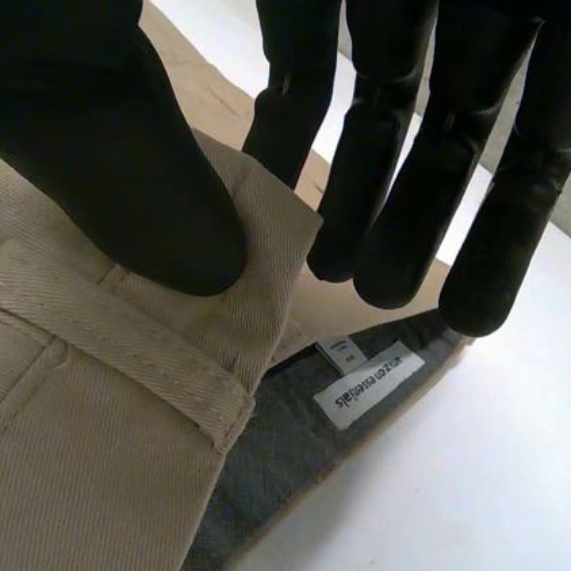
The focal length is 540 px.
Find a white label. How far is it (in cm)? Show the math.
Location: (364, 386)
Opposite edges: (359, 367), (383, 398)
Size in pixels = √((383 − 359)² + (398 − 367)²) = 39 px
Real size ≈ 1.6 cm
Distance from the camera = focal length × real size / size in pixels = 540 × 1.6 / 39 = 22.2 cm
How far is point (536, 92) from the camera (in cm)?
10.6
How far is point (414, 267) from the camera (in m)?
0.13
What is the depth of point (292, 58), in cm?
13.7
